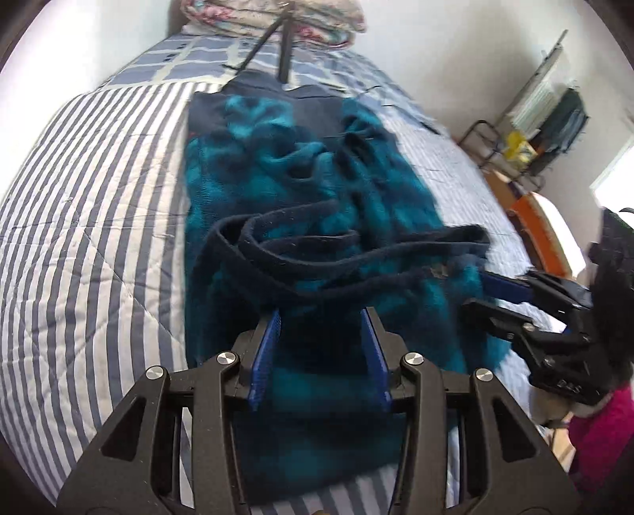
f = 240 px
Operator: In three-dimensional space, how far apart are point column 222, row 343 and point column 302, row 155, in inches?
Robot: 6.0 in
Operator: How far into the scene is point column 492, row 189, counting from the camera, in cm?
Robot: 160.2 cm
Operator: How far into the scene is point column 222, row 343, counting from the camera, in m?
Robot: 0.115 m
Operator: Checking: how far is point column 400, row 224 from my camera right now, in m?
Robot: 0.211 m
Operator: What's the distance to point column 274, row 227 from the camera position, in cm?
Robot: 13.4 cm
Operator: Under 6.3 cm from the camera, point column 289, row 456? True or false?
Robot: False
